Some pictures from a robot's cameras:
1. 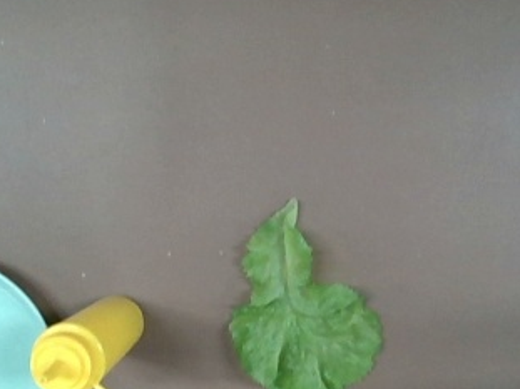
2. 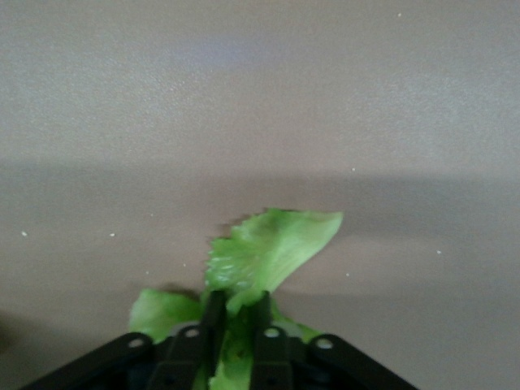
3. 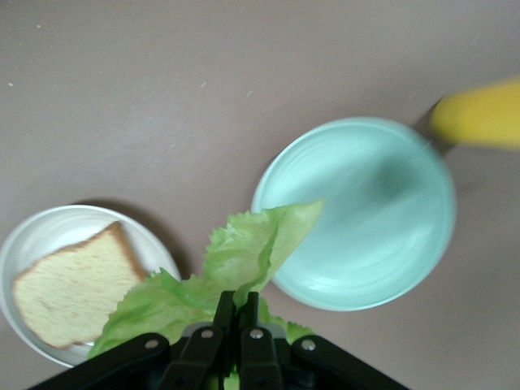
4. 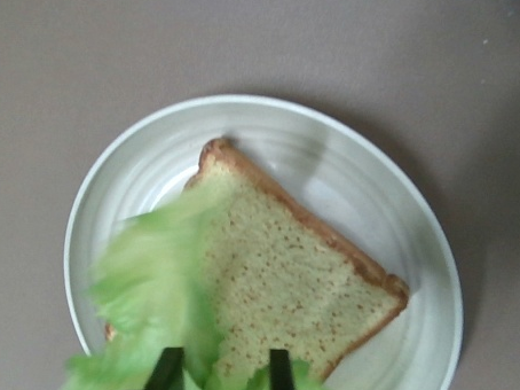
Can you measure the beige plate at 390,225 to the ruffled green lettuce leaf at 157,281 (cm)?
10.5
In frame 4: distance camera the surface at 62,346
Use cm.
29.1
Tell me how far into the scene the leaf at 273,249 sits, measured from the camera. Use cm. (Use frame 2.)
14.6
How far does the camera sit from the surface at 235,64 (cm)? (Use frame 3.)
30.9
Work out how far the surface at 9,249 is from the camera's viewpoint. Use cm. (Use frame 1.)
53.9
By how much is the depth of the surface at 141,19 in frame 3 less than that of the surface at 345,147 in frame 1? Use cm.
23.4
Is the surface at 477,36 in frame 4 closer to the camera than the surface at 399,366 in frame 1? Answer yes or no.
yes
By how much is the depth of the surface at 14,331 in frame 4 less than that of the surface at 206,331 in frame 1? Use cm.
23.5
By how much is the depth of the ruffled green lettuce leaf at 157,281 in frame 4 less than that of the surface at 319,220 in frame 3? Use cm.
14.7
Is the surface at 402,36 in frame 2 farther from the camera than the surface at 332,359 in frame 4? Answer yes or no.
no
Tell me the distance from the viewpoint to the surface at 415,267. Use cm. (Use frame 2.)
16.0
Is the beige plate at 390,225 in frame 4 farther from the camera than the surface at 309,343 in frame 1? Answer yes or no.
no
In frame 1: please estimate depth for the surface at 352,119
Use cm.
53.6
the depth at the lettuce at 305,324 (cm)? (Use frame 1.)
52.9
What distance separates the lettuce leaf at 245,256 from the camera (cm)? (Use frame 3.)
16.1
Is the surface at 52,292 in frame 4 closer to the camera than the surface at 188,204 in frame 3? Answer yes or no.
yes
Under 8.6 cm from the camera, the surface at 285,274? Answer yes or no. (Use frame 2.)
no
